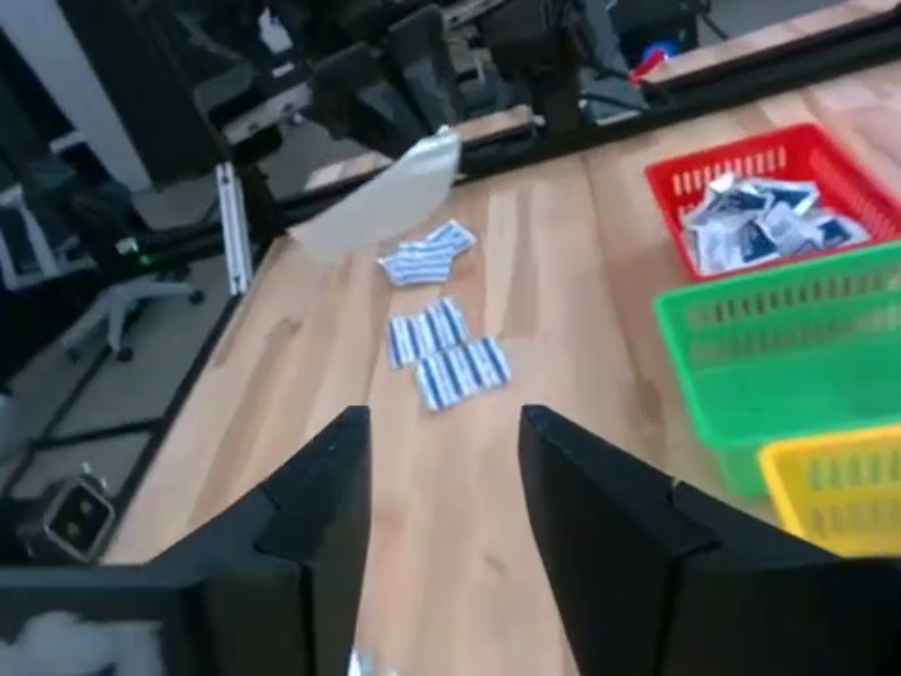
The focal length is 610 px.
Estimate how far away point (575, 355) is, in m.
0.413
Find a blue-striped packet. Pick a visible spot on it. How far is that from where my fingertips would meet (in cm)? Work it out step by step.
Where the fingertips would meet: pixel (460, 438), depth: about 10.9 cm
Blue-striped packet: pixel (464, 372), depth: about 43.8 cm
Forward = object depth - fingertip depth = 43.8 - 10.9 = 32.9 cm
Right of the fingertips: about 3.5 cm
Down from the fingertips: about 0.9 cm
Total distance = sqrt(forward^2 + right^2 + down^2) = sqrt(32.9^2 + 3.5^2 + 0.9^2) = 33.1 cm
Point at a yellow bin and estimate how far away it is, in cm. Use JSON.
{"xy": [885, 489], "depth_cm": 24.6}
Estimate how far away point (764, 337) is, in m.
0.341
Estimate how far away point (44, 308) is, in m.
2.819
